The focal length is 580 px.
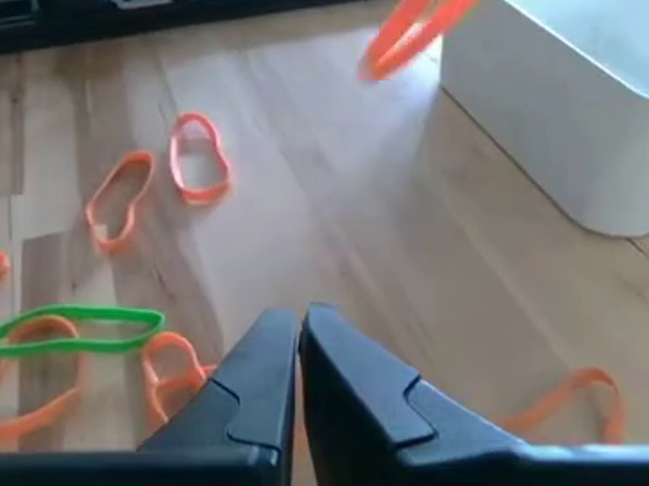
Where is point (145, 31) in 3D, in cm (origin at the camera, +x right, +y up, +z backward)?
(-14.5, 17.3, -45.4)

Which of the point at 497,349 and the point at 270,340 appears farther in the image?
the point at 497,349

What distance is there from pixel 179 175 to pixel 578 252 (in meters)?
0.213

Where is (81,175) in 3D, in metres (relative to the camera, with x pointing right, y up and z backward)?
(-0.142, 0.039, -0.324)

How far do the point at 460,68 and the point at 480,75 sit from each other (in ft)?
0.077

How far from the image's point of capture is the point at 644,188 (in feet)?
0.931

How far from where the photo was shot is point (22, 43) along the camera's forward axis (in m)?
0.422

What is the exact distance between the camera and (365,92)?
402 mm

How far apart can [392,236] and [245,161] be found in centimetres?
10.0

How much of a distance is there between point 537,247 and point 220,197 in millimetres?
165

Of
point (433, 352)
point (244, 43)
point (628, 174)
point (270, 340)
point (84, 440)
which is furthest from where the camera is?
point (244, 43)

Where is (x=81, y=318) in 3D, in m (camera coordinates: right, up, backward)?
(-0.110, -0.035, -0.252)

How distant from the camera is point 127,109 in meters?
0.374

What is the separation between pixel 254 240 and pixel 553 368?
146 millimetres

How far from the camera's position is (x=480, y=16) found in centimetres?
34.2

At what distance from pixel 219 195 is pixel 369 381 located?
255 mm

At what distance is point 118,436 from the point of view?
0.216m

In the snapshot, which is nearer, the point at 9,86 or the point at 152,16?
the point at 9,86

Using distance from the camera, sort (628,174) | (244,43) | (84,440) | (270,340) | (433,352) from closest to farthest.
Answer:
(270,340), (84,440), (433,352), (628,174), (244,43)

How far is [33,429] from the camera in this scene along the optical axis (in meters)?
0.214

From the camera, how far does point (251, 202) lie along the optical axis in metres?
0.316

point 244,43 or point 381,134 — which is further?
point 244,43

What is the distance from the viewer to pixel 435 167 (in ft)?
1.133
